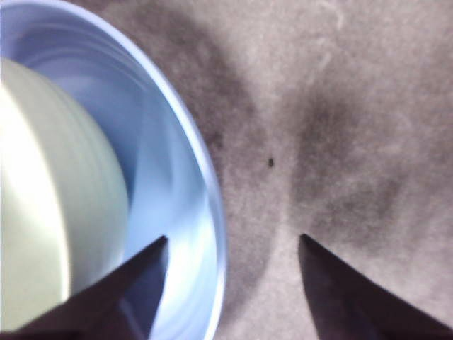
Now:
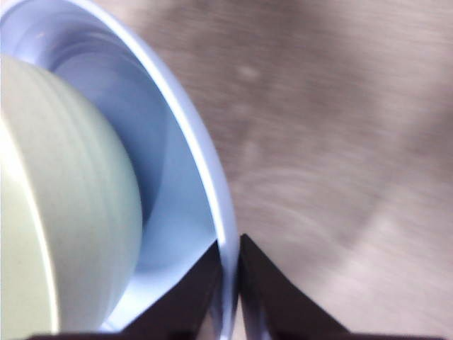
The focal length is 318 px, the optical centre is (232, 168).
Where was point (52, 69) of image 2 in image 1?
out of view
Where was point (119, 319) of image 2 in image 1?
out of view
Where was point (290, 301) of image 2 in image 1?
on the gripper
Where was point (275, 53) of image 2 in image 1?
out of view
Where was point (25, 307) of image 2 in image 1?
out of view
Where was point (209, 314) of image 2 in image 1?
on the gripper
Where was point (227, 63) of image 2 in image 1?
out of view
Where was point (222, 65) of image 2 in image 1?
out of view
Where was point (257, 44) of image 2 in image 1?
out of view
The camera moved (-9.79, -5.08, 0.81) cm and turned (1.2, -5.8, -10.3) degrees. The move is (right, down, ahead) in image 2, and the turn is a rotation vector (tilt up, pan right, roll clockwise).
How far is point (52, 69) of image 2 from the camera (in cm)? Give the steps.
In image 1: out of view, so can't triangulate
Estimated depth ≈ 15.2 cm
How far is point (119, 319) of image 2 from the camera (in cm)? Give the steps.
In image 1: out of view, so can't triangulate
Estimated depth ≈ 15.7 cm
